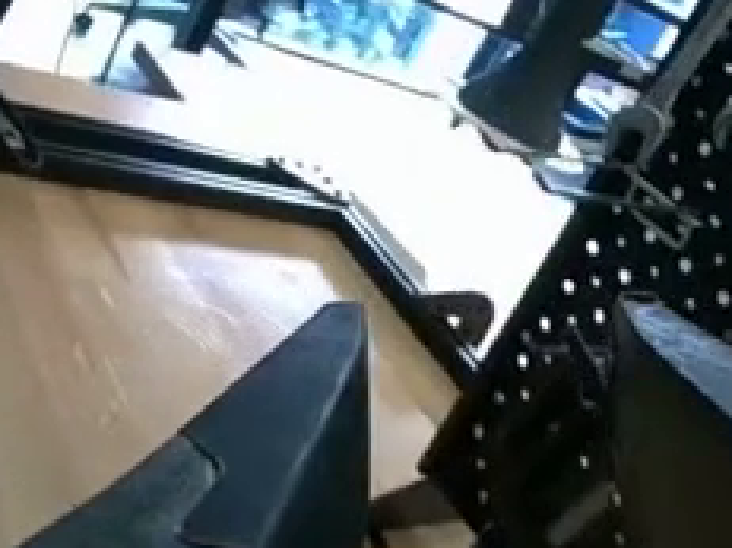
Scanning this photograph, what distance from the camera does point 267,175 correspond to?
0.878 meters

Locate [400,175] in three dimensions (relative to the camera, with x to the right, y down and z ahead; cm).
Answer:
(3.8, -10.6, 108.4)

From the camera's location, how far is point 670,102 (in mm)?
492

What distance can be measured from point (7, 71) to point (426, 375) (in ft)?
1.355

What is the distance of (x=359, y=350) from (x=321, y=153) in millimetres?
882

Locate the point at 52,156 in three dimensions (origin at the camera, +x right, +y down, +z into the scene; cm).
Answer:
(-21.5, -8.2, 70.8)

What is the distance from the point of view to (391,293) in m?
0.822

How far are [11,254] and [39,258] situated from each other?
18mm

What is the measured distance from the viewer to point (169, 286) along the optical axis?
2.208 feet

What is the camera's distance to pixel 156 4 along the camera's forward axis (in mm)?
2965

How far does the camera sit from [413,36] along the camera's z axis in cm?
355.4

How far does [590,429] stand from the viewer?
1.354ft

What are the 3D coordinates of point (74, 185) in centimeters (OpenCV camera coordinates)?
(-20.4, -6.4, 72.4)

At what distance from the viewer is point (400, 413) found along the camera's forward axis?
2.244 ft

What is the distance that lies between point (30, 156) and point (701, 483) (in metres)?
0.672

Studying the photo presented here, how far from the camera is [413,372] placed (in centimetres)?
73.8
